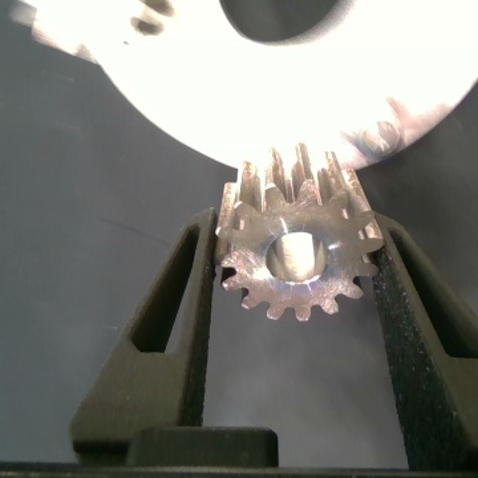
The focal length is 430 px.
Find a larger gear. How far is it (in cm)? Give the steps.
Position in the image: (298, 231)
Edge pixels: (219, 250), (373, 218)
Apparent span = sqrt((373 - 219)**2 + (250 - 218)**2) = 157 px
True span ~ 3.8 cm
Depth = focal length * true span / apparent span = 430 * 3.8 / 157 = 10.4 cm
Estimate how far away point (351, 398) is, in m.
0.227
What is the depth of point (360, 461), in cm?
24.9
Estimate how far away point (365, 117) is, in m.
0.151
